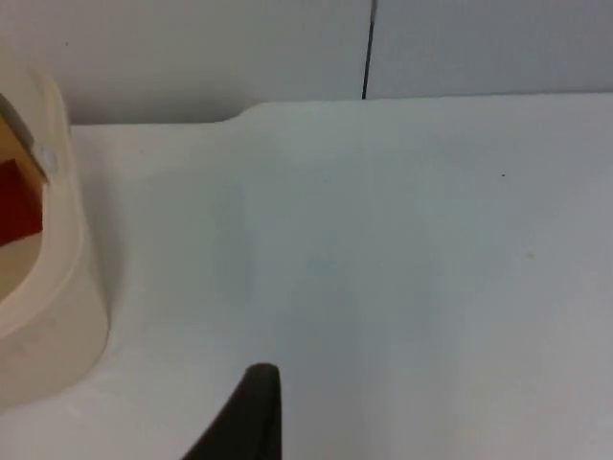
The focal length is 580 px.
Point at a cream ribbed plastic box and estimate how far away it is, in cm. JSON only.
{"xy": [54, 318], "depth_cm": 35.6}
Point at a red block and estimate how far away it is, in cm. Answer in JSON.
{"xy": [20, 206], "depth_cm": 49.3}
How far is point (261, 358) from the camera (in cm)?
46.3
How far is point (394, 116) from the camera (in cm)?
61.9
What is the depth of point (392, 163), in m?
0.582
